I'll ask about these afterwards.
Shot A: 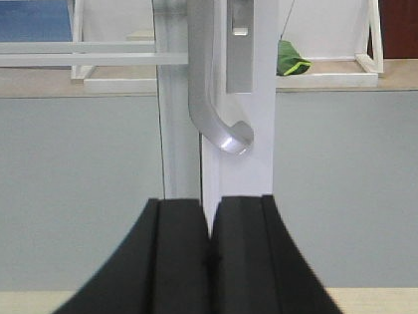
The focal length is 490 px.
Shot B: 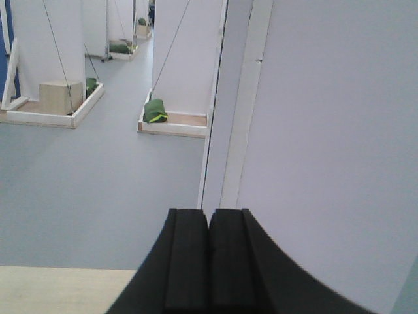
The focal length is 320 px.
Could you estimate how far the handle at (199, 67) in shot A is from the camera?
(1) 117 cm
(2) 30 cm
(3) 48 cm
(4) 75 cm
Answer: 3
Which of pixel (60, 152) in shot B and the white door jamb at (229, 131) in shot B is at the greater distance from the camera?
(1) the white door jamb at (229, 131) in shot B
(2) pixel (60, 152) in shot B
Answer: 2
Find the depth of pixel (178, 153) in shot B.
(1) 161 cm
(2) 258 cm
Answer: 2
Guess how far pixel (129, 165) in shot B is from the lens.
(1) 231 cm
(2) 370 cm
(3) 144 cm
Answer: 1
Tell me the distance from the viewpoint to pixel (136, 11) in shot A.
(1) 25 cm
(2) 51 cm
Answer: 2
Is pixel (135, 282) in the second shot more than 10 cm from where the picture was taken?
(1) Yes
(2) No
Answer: 2
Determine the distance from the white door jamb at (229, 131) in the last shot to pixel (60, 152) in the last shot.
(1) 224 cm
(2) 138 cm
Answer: 1
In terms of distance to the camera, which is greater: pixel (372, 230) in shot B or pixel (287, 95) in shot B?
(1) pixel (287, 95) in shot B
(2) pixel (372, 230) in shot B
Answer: 2
